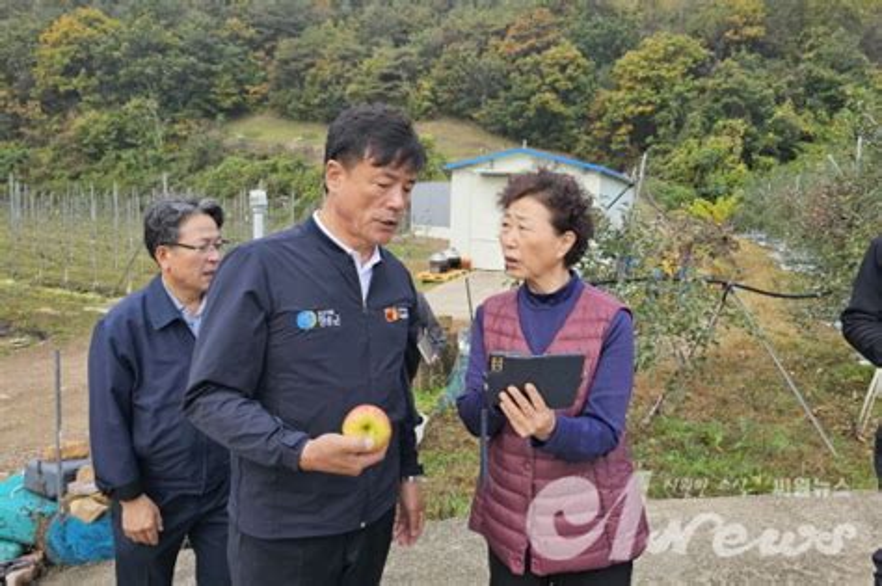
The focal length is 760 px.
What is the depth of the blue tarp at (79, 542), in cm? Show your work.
Edge pixels: (44, 539), (113, 539)
Real size ≈ 29.0 cm
Size in the image = 113 - 44 = 69 px
Depth = focal length · real size / size in the image = 760 · 29.0 / 69 = 319.4 cm
